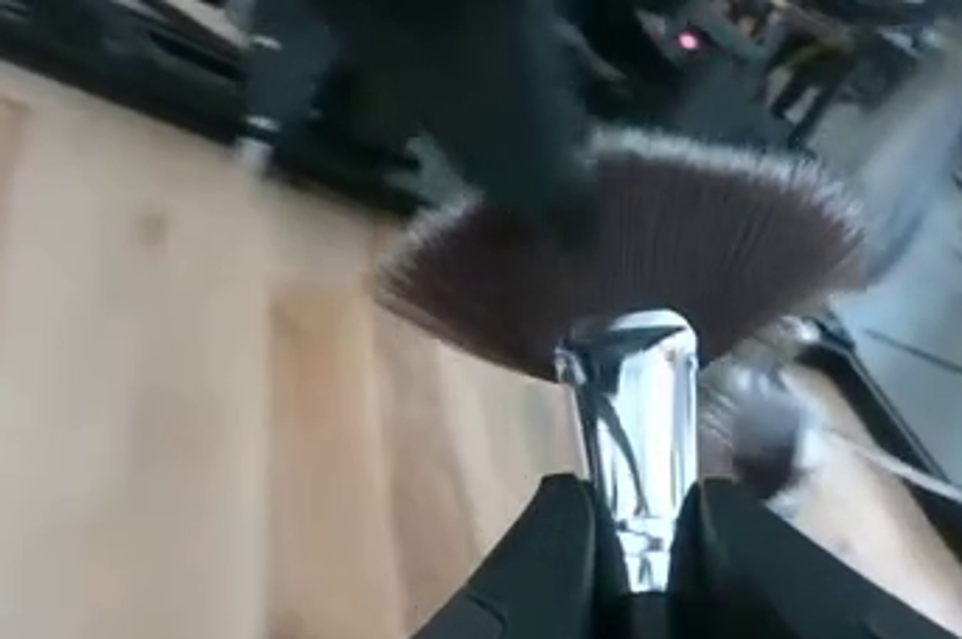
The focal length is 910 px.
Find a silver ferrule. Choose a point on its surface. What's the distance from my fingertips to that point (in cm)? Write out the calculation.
Where the fingertips would meet: at (644, 507), depth ≈ 10.9 cm
Silver ferrule: at (624, 354), depth ≈ 10.8 cm
Forward = object depth - fingertip depth = 10.8 - 10.9 = -0.1 cm
Right of the fingertips ≈ -0.2 cm
Down from the fingertips ≈ -1.8 cm
Distance = sqrt(forward^2 + right^2 + down^2) = sqrt((-0.1)^2 + (-0.2)^2 + (-1.8)^2) = 1.8 cm
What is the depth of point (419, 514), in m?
0.312
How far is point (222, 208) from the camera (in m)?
0.393
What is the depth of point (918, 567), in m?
0.479
